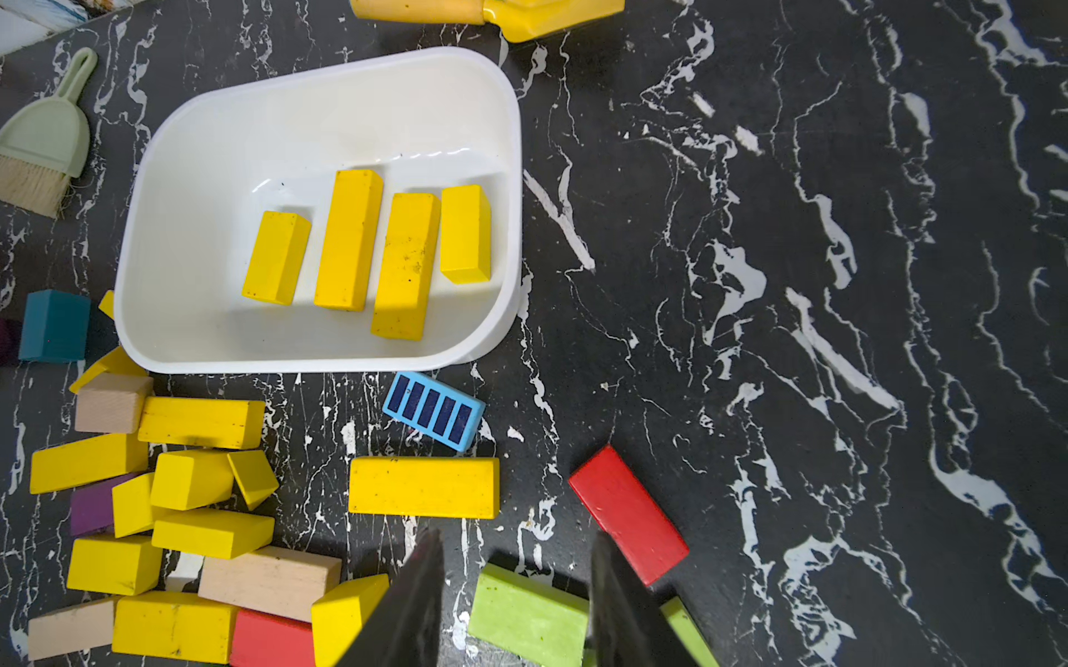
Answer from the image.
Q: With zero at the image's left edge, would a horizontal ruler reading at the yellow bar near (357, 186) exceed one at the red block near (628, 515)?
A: No
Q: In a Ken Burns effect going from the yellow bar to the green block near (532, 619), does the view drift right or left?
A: Right
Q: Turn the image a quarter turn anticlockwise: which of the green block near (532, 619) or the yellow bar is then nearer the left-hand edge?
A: The yellow bar
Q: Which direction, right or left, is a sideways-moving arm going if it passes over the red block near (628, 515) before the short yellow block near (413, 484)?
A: Left
